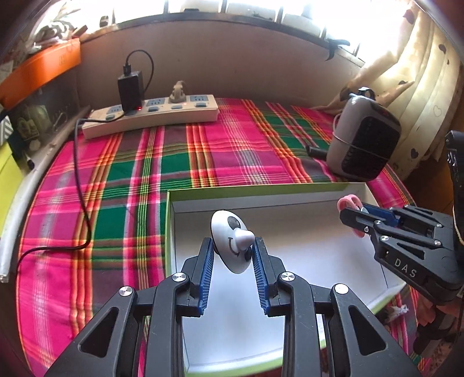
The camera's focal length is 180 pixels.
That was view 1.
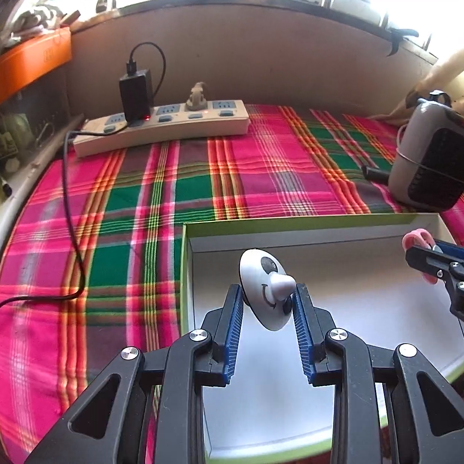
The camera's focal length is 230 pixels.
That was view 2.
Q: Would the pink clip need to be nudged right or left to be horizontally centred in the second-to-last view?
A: Left.
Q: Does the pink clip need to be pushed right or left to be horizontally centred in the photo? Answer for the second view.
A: Left.
